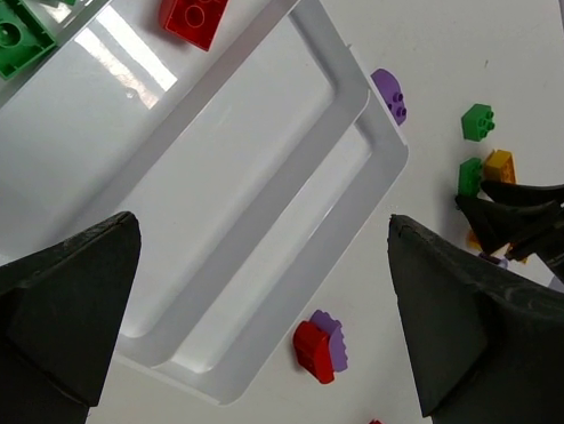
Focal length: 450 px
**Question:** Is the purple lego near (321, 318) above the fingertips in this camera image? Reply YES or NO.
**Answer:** NO.

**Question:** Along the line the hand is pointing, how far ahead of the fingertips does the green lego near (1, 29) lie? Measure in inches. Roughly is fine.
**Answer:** 4 in in the pointing direction.

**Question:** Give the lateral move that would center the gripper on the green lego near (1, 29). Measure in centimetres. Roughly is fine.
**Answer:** I'd say 13 cm to the left.

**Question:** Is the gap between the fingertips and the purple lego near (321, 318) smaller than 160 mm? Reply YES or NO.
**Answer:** NO

